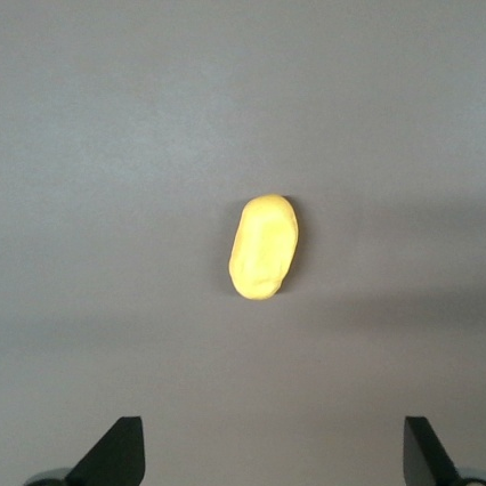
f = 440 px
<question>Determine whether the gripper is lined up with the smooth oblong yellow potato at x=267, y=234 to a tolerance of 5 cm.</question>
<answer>No</answer>
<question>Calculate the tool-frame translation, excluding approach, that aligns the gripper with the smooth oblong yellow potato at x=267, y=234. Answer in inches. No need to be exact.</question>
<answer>The gripper should go 1 in to the left and 3 in up.</answer>
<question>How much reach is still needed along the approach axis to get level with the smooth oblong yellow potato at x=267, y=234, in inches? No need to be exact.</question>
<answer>About 8 in, forward only.</answer>
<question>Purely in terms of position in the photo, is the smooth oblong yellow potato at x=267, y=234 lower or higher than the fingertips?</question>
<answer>The smooth oblong yellow potato at x=267, y=234 is higher in the photo.</answer>
